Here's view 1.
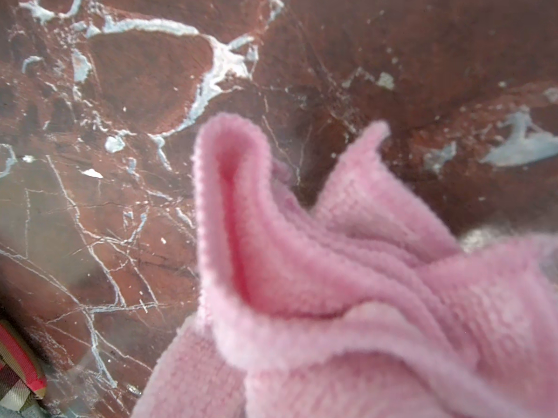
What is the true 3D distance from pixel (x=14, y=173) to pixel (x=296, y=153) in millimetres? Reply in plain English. approx 186 mm
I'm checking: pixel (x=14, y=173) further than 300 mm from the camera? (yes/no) no
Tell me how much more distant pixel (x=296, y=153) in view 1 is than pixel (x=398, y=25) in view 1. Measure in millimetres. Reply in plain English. That's about 31 mm.
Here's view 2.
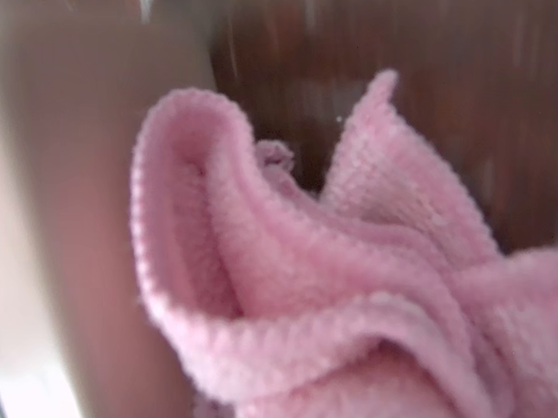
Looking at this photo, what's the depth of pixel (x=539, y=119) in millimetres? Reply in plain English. Pixel (x=539, y=119) sits about 58 mm away.
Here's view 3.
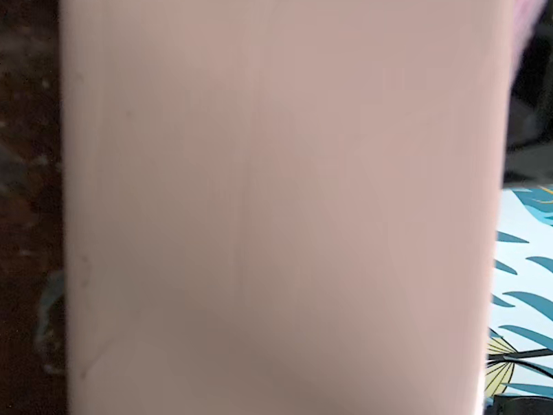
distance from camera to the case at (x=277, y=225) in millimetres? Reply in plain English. The camera is 65 mm from the case at (x=277, y=225).
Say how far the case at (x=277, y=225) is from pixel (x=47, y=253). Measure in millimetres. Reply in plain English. About 49 mm.
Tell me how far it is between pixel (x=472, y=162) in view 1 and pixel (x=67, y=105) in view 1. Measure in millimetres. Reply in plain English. Approximately 169 mm.
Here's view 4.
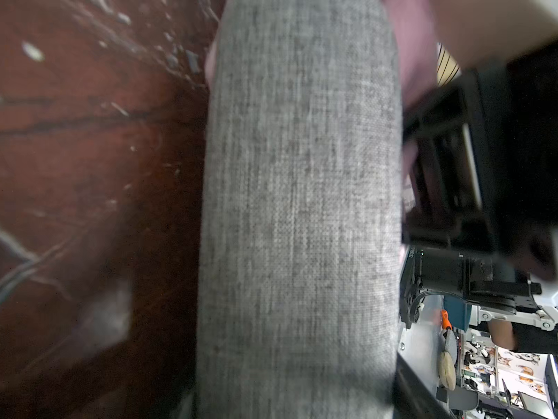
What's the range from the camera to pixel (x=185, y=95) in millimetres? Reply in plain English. Approximately 90 mm.
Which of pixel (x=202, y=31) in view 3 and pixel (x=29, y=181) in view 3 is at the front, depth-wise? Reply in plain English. It looks like pixel (x=202, y=31) in view 3 is nearer.
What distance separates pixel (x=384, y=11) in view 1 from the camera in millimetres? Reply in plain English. That's 77 mm.
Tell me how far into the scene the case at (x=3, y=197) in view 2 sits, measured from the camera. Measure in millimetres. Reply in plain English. Maybe 54 mm.
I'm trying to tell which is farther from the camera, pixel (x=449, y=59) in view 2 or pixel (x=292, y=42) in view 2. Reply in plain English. Pixel (x=292, y=42) in view 2 is the more distant one.
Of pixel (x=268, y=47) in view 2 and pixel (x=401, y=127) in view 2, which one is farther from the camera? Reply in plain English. That's pixel (x=268, y=47) in view 2.
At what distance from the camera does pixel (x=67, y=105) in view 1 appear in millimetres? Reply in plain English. Its depth is about 151 mm.
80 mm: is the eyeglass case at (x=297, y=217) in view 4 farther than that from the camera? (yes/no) no
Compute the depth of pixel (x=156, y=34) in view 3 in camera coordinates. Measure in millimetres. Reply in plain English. I'd say 63 mm.
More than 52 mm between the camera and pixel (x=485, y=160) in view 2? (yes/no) yes
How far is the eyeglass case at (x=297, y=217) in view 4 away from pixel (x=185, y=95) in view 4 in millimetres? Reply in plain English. The distance is about 66 mm.
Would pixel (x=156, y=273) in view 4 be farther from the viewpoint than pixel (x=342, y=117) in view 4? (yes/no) yes
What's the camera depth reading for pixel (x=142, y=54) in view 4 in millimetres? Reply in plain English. I'd say 79 mm.
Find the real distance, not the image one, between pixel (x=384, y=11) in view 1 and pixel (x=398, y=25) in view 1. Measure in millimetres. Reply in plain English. 5 mm or so.
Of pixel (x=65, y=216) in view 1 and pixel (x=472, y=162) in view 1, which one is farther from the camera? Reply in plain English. Pixel (x=65, y=216) in view 1, I'd say.
